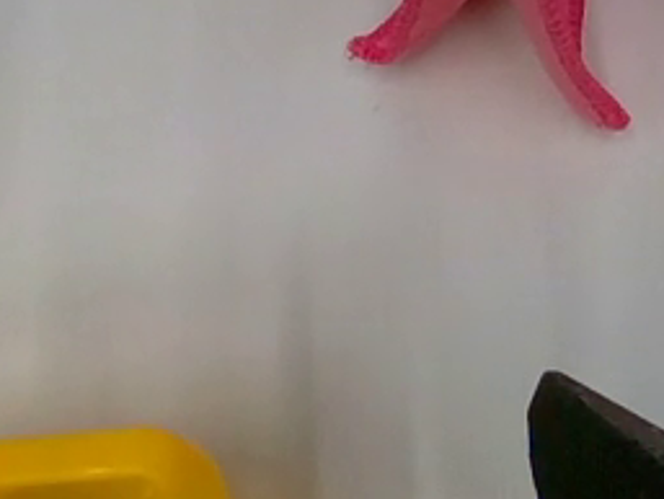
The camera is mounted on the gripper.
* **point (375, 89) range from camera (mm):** 310
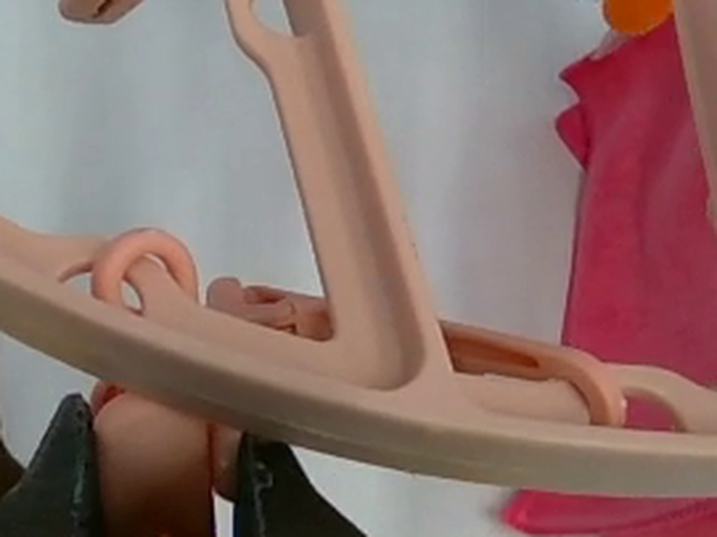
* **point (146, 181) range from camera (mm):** 504
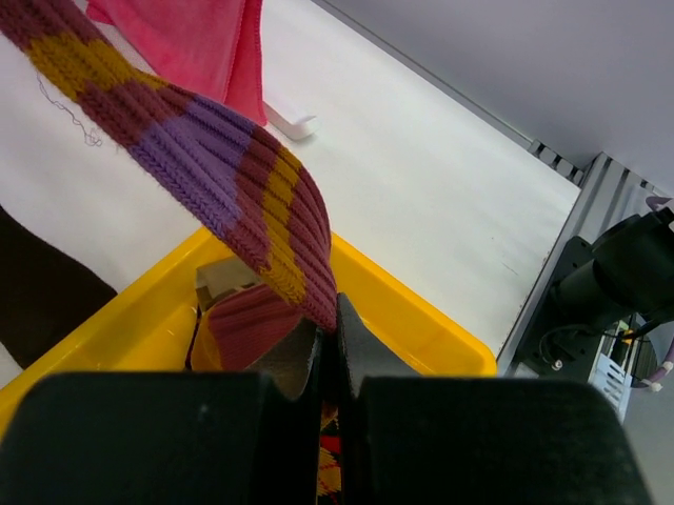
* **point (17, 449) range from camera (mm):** 30
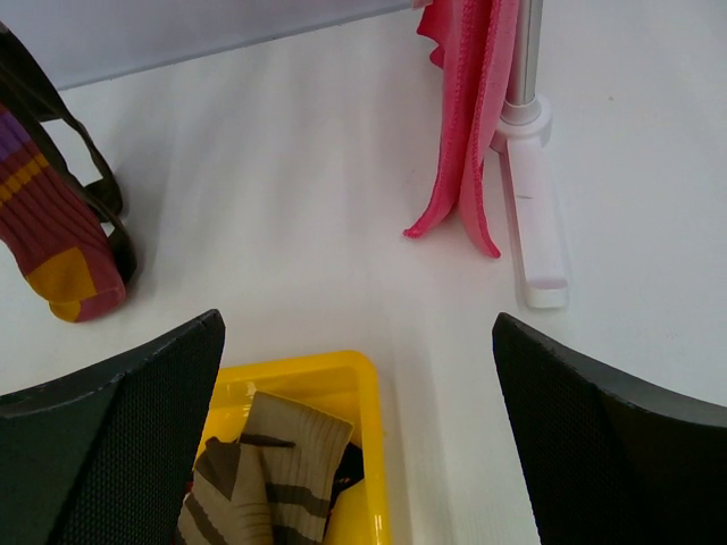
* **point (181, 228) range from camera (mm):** 453
